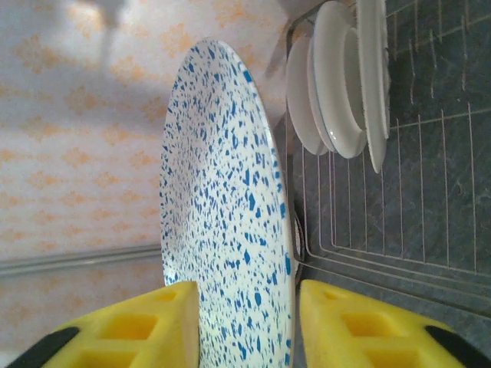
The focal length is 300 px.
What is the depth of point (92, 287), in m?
0.862
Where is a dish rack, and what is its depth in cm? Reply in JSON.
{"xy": [404, 229], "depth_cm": 45.2}
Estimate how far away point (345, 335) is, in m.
0.060
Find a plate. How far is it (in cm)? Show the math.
Location: (297, 87)
Opposite edges: (294, 44), (311, 152)
Size in pixels = √((311 - 294)² + (152 - 44)²) = 109 px
Physical size ≈ 15.3 cm
Distance = focal length × physical size / size in pixels = 300 × 15.3 / 109 = 42.1 cm
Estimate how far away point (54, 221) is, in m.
0.723
